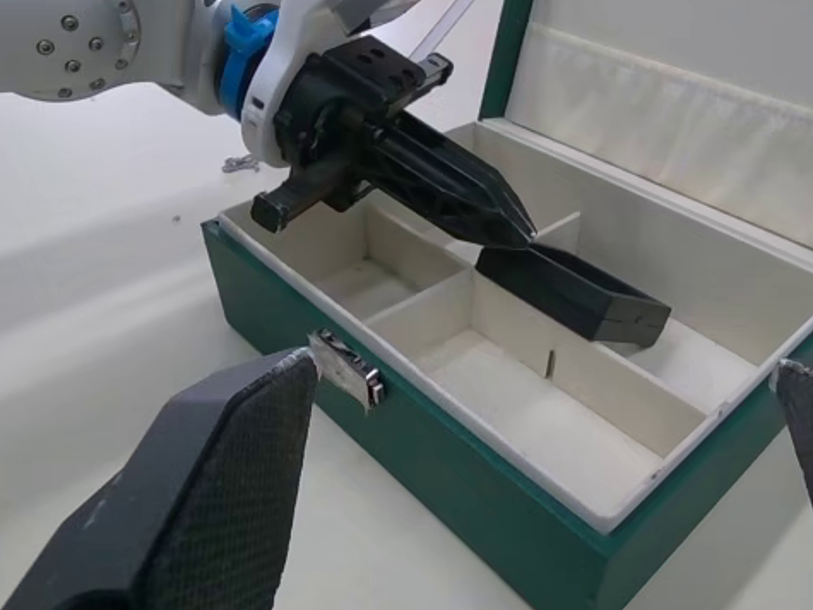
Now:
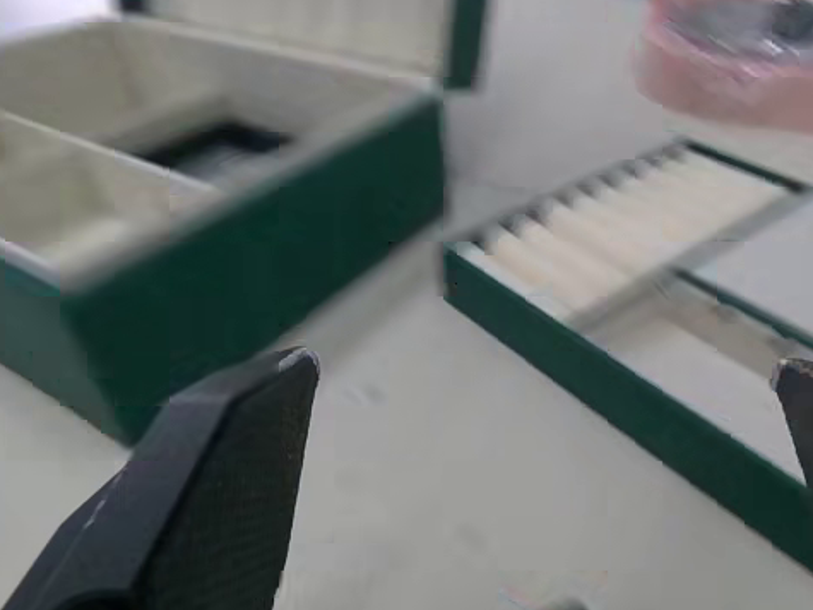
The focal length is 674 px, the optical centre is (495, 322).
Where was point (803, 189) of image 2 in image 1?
out of view
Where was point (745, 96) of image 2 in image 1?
out of view
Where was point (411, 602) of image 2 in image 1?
out of view
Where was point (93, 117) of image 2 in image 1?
hidden
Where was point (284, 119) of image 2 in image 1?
[648, 261]
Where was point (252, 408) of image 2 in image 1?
on the gripper
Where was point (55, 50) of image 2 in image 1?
hidden
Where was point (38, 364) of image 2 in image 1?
[499, 546]
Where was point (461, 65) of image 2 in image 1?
out of view
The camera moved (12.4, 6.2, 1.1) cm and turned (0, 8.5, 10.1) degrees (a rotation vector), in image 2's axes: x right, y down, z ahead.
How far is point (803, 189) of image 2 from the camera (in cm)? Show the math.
Match in image 1: out of view, so can't triangulate
Estimated depth ≈ 28.6 cm
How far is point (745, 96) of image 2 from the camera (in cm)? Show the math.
Match in image 1: out of view, so can't triangulate
Estimated depth ≈ 38.7 cm
